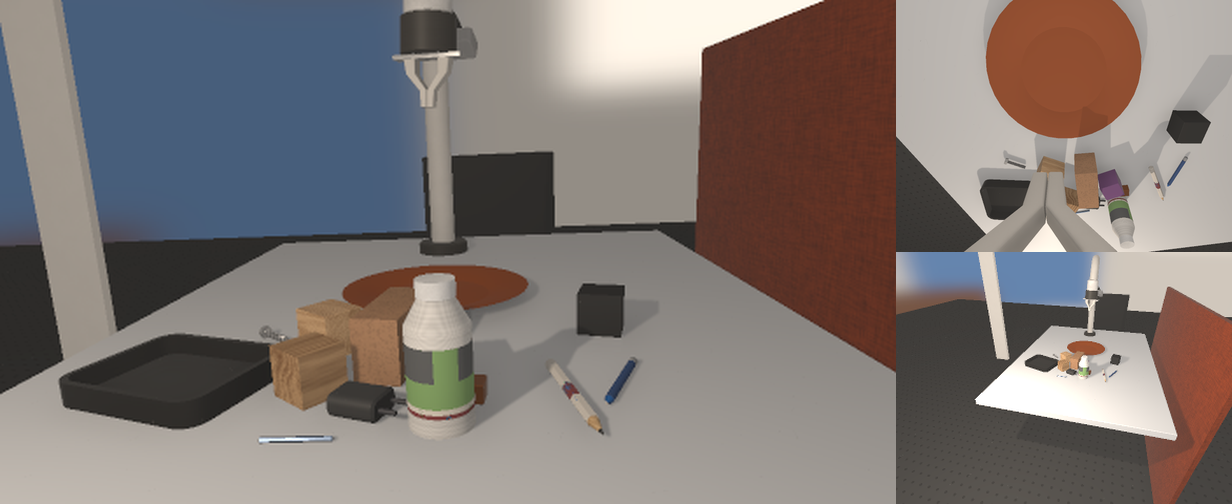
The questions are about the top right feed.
**Question:** Depth comparison between the plate at (1063,64) and the pen at (1177,170): which is farther? Format: JSON
**Answer:** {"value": "pen"}

**Question:** Check which of the bolt at (1014,164) and the point at (1047,25) is farther from the camera. Format: JSON
**Answer:** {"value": "bolt at (1014,164)"}

**Question:** If you stretched a string from the plate at (1063,64) straight to the bottle at (1122,221), how long would it be, in meters? Format: JSON
**Answer:** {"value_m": 0.353}

**Question:** What distance separates the bottle at (1122,221) from the camera, in meters? Format: JSON
**Answer:** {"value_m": 0.421}

**Question:** Quick one: depth of the block at (1125,190), in meters? Format: JSON
**Answer:** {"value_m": 0.454}

